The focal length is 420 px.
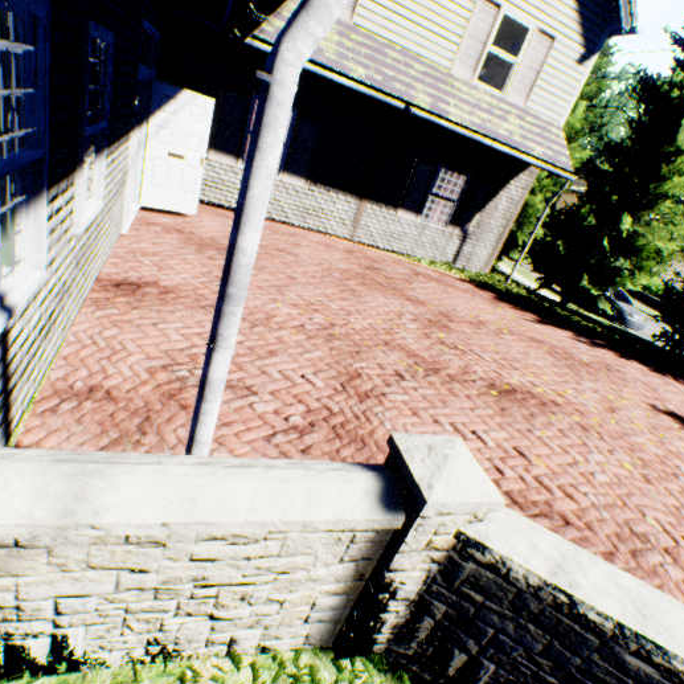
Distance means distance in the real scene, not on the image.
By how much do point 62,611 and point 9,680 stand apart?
1.76 ft

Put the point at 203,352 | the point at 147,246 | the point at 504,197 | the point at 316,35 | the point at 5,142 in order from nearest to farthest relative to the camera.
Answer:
the point at 316,35 → the point at 5,142 → the point at 203,352 → the point at 147,246 → the point at 504,197

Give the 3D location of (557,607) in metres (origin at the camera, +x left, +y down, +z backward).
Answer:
(-1.03, 1.28, -2.00)

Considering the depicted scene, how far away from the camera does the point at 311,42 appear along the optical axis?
1.36 meters

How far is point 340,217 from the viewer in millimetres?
11399

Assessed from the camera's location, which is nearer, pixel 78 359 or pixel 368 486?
pixel 368 486

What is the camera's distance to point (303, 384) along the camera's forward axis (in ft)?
15.0

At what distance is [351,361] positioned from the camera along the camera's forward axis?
17.5 ft

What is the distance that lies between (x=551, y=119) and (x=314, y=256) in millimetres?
7869

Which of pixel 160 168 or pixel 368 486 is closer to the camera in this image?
pixel 368 486

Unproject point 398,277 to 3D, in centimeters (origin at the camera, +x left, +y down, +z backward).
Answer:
(-132, -149, -981)

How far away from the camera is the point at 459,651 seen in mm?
2311

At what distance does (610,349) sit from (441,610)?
918cm

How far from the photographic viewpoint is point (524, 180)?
12.3 m

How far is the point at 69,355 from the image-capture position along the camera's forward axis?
3.88 metres

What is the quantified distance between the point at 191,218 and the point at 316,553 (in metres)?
8.46

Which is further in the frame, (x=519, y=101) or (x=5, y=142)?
(x=519, y=101)

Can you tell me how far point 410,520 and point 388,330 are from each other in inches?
189

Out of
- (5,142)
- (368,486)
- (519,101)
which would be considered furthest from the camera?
(519,101)

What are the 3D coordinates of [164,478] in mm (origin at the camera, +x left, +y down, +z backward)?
(706, 545, -1680)

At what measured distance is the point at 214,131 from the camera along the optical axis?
9617 mm

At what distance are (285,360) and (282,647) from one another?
297 centimetres

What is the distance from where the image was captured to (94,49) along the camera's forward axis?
3.91 metres
